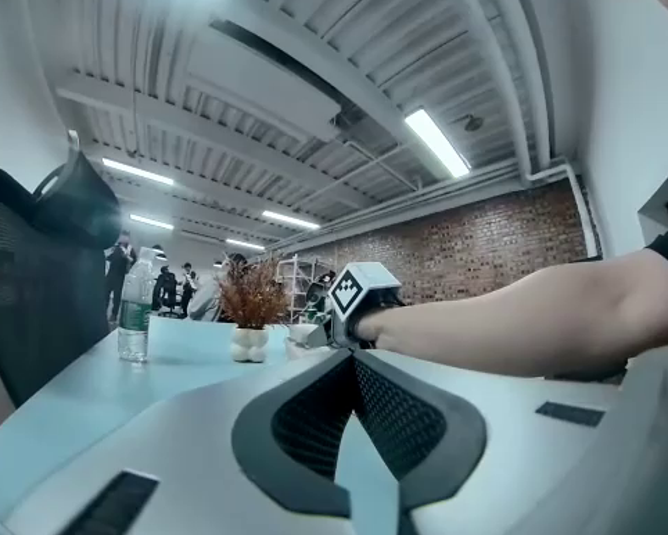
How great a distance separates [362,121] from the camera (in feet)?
6.960

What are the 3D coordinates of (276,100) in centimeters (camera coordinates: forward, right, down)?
(158.9, -57.8, -153.9)

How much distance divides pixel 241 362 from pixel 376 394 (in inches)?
19.83

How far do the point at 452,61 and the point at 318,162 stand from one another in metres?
2.287

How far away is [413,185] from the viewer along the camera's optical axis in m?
3.096

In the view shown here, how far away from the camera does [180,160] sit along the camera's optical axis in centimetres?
284.0

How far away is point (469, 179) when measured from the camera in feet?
7.966

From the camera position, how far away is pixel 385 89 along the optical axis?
165.2 cm

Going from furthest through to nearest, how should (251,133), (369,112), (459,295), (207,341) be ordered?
(459,295) > (251,133) > (369,112) > (207,341)

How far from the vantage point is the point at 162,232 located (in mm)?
4073

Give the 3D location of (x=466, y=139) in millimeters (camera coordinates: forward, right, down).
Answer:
(2096, 1704, -1661)

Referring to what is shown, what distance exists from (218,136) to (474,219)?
3834mm

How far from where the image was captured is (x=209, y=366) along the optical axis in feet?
1.384

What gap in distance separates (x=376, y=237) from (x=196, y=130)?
3516mm

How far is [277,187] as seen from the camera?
3798 millimetres

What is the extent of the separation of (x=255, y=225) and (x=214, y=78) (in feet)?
13.165

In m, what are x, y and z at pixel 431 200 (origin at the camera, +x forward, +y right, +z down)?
(3.044, 1.577, -1.082)

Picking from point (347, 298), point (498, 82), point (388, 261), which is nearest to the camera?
point (347, 298)

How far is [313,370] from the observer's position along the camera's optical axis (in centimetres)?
8.7

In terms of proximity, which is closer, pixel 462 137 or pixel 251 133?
pixel 462 137

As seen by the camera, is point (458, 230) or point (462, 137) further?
point (458, 230)

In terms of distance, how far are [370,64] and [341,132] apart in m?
0.803

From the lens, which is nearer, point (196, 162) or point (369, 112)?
point (369, 112)
